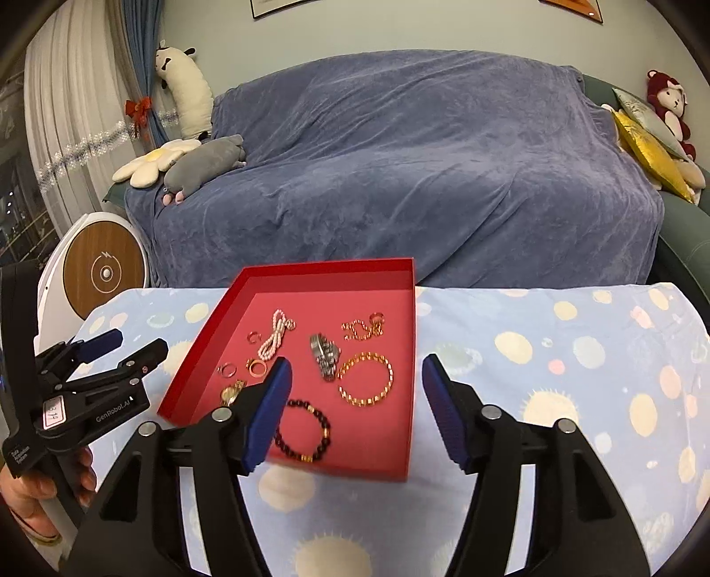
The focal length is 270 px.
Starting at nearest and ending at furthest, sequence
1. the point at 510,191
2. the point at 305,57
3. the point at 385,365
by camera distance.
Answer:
the point at 385,365 → the point at 510,191 → the point at 305,57

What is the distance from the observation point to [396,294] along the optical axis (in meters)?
0.345

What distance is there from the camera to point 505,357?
0.818 ft

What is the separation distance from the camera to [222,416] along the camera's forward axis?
0.230ft

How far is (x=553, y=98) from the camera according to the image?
2.500 ft

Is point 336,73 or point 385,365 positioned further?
point 336,73

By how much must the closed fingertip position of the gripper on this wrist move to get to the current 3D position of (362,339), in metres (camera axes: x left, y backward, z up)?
(-0.007, -0.171, -0.020)

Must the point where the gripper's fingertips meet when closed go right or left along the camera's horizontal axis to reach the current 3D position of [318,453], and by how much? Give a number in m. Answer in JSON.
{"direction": "left", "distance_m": 0.033}

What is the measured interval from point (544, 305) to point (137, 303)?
711mm

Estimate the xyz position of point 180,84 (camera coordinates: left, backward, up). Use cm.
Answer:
(113.9, -112.5, 132.5)

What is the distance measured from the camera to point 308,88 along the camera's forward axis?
1.060m

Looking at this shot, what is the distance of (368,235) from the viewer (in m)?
0.776

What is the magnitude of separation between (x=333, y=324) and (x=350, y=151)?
2.818 ft

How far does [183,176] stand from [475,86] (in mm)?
1313

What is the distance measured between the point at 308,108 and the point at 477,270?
1004 millimetres

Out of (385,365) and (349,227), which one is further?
(349,227)

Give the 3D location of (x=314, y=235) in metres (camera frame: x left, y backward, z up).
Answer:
(0.126, -0.820, 0.160)

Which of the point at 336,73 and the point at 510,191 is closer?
the point at 510,191

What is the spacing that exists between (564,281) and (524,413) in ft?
2.229

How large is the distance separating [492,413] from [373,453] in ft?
0.554

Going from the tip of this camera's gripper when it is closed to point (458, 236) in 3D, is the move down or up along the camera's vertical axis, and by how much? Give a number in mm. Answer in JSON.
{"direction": "up", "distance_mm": 179}

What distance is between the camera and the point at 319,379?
271 mm

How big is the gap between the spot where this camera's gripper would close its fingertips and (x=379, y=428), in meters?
0.127

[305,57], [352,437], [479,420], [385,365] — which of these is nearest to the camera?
[479,420]

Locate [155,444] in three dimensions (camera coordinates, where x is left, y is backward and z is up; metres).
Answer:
(0.057, -0.052, -0.044)

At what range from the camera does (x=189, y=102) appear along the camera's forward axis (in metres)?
1.206

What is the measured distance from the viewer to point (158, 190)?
0.968 m
